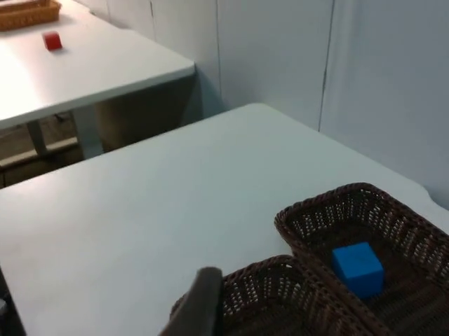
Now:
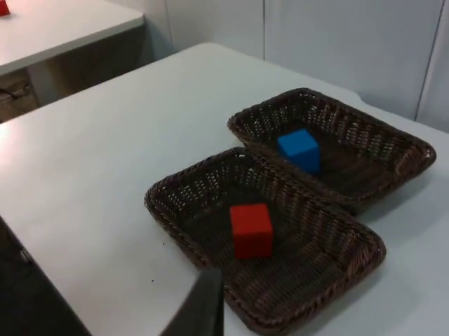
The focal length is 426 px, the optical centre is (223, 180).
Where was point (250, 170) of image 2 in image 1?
[297, 286]
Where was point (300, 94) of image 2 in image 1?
[361, 190]
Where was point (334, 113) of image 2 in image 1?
[401, 221]
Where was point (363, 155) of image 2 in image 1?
[433, 280]
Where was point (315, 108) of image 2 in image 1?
[378, 209]
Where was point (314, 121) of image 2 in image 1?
[376, 224]
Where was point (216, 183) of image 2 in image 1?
[255, 295]
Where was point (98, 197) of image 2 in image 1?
[120, 290]
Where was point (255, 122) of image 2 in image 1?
[306, 219]
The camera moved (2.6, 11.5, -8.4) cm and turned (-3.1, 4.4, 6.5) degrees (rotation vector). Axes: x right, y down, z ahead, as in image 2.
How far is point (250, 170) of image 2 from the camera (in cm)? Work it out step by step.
Same point in image 1: (297, 286)
Lens distortion: small
With the camera's turn undone = (297, 286) rotated by (3.1, -4.4, -6.5) degrees = (273, 254)
Parallax in y = 254 - 170 = 84 px
Pixels from centre = 254 - 180 = 74 px
Depth = (focal length · move down - pixels from centre · move ahead) / parallax = (426 · 11.5 - 74 · (-8.4)) / 84 = (4899 - (-621.6)) / 84 = 5520.6 / 84 = 65.7 cm
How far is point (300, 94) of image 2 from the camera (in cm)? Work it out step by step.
Same point in image 1: (361, 190)
Lens distortion: small
With the camera's turn undone = (361, 190) rotated by (3.1, -4.4, -6.5) degrees = (325, 153)
Parallax in y = 153 - 94 = 59 px
Pixels from centre = 153 - 180 = -27 px
Depth = (focal length · move down - pixels from centre · move ahead) / parallax = (426 · 11.5 - (-27) · (-8.4)) / 59 = (4899 - 226.8) / 59 = 4672.2 / 59 = 79.2 cm
